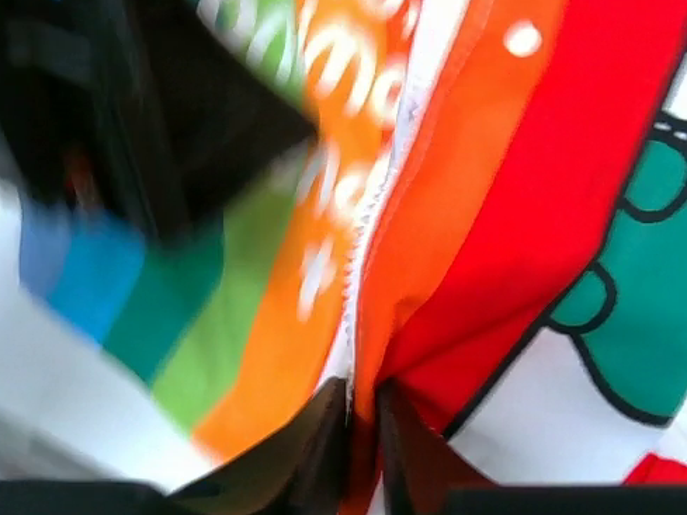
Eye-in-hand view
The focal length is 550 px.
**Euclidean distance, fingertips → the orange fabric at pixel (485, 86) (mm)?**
106

